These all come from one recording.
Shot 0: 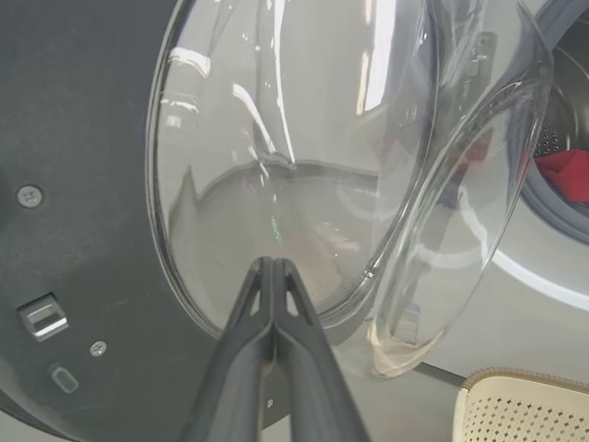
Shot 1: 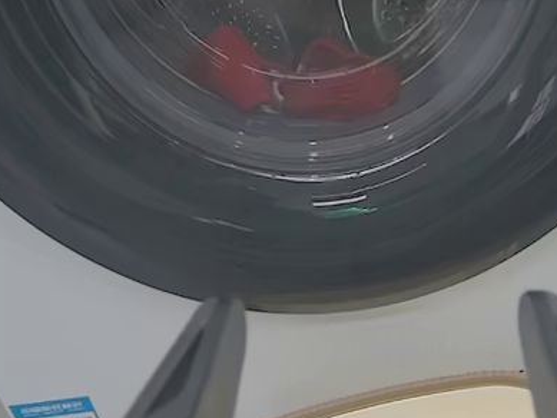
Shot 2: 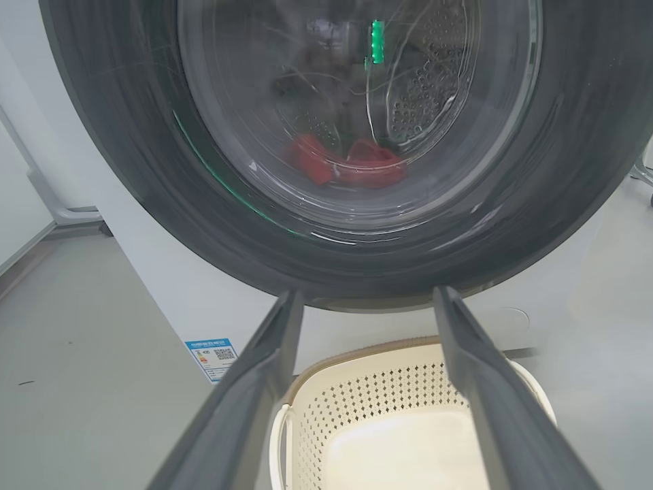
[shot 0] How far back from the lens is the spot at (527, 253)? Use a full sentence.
In camera coordinates, the spot at (527, 253) has a depth of 0.439 m.
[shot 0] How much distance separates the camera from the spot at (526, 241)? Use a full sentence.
Judging by eye, the spot at (526, 241) is 0.435 m from the camera.
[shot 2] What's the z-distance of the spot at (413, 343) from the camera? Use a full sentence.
The camera sees the spot at (413, 343) at a depth of 0.411 m.
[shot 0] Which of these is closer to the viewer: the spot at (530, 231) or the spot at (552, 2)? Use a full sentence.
Measured from the camera, the closer of the spot at (530, 231) and the spot at (552, 2) is the spot at (552, 2).
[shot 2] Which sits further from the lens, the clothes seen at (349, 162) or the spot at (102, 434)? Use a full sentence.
As for the spot at (102, 434) and the clothes seen at (349, 162), the farther away is the spot at (102, 434).
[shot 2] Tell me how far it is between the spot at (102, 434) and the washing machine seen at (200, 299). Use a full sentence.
The 3D distance between the spot at (102, 434) and the washing machine seen at (200, 299) comes to 0.226 m.
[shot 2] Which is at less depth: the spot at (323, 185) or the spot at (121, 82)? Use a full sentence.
Of the spot at (323, 185) and the spot at (121, 82), the lower depth value goes to the spot at (121, 82).
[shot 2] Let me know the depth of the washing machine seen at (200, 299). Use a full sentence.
The depth at the washing machine seen at (200, 299) is 0.439 m.
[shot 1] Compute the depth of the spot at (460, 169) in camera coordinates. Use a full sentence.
From where the picture was taken, the spot at (460, 169) is about 0.429 m away.
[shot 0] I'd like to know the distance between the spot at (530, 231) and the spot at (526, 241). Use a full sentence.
The real-world distance between the spot at (530, 231) and the spot at (526, 241) is approximately 0.013 m.
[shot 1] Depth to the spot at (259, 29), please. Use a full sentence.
The spot at (259, 29) sits 0.470 m from the camera.
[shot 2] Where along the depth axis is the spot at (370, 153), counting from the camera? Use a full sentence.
The distance between the lens and the spot at (370, 153) is 0.377 m.
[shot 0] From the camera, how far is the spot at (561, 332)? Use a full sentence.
Seen from the camera, the spot at (561, 332) lies at a depth of 0.449 m.
